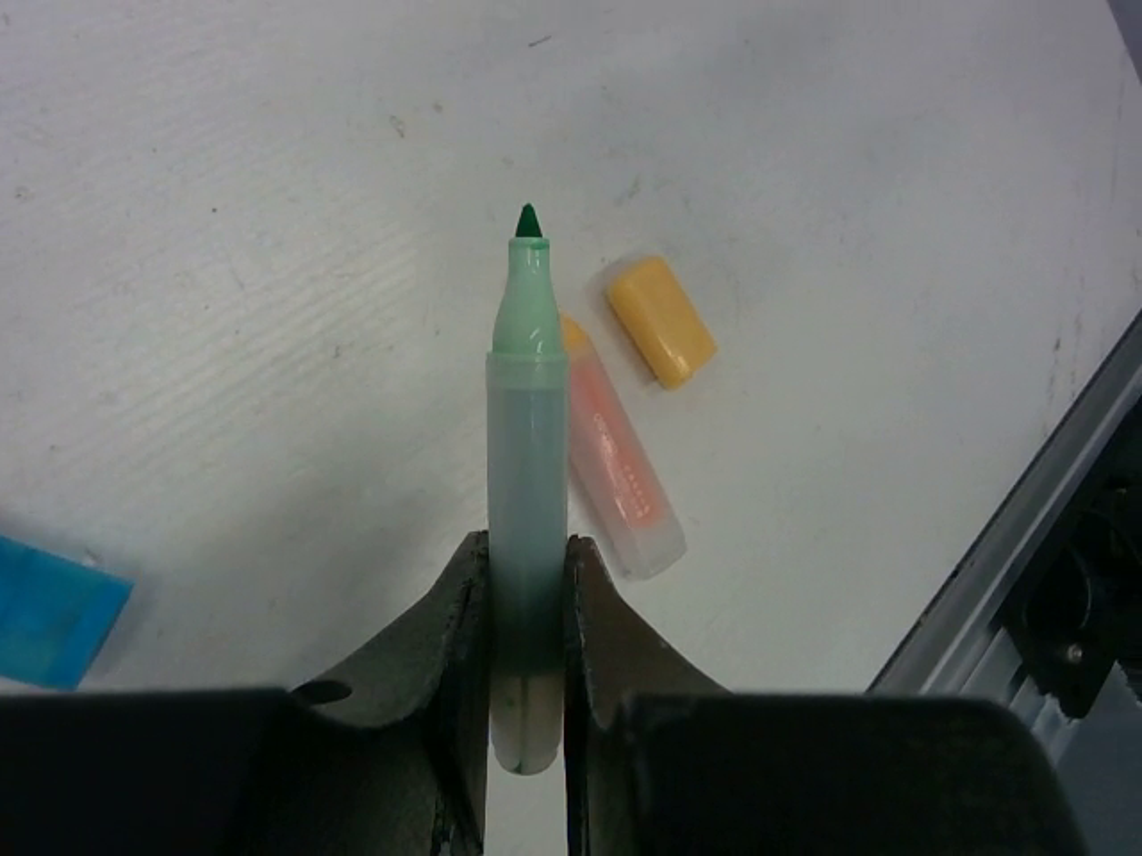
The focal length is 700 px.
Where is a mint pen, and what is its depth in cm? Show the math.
Pixel: (529, 357)
Edge pixels: (488, 489), (566, 489)
Size in pixels = 566 - 488 = 78 px
True size ~ 1.5 cm
Distance from the camera = focal length * true size / size in pixels = 700 * 1.5 / 78 = 13.5 cm
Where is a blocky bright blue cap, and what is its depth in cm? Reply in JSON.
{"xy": [61, 605], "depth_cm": 14.9}
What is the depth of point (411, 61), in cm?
21.2
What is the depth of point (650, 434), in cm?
24.1
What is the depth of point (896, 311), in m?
0.308
